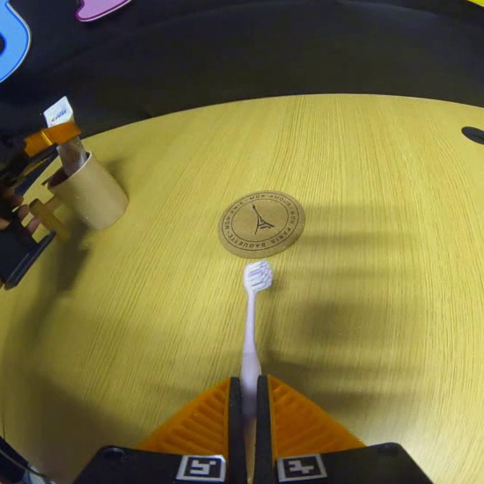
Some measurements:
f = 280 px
Cutting the photo along a vertical line between the white toothbrush at x=257, y=272 and the tan cup at x=89, y=191, which half, left or right, would the white toothbrush at x=257, y=272 end up in?
Right
If a printer prints this photo starting from its top edge, which of the tan cup at x=89, y=191 or the white toothbrush at x=257, y=272 gets printed first?
The tan cup
If the image is split into two equal columns numbered 0 and 1 from the right, which holds the tan cup at x=89, y=191, column 0 or column 1?
Column 1
If the camera fired its flash, would the tan cup at x=89, y=191 catch less of that light than the white toothbrush at x=257, y=272?
Yes
Dragging both straight at the camera, does the white toothbrush at x=257, y=272 reach it before the tan cup at x=89, y=191?
Yes
